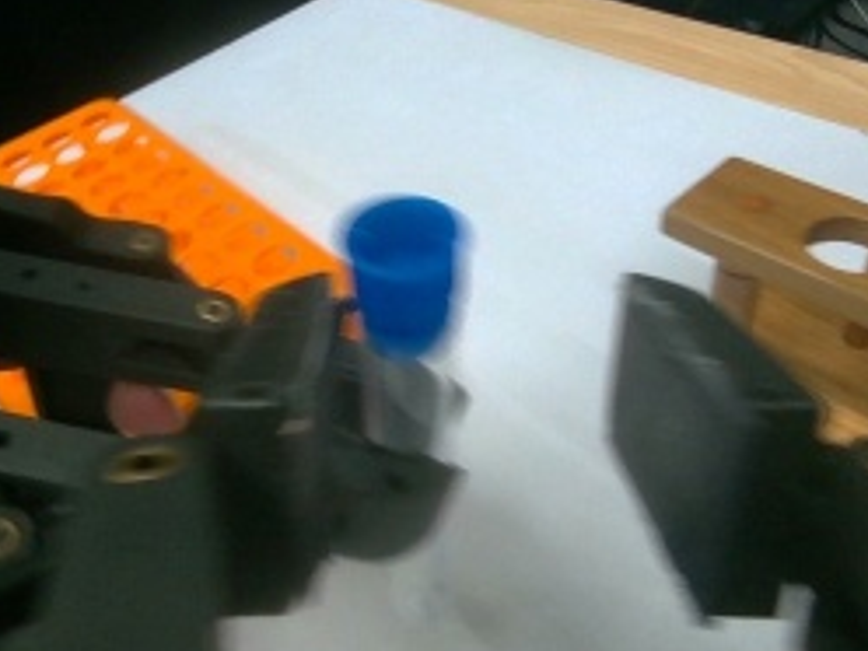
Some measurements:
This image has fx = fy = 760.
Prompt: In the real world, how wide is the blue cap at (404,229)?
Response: roughly 12 mm

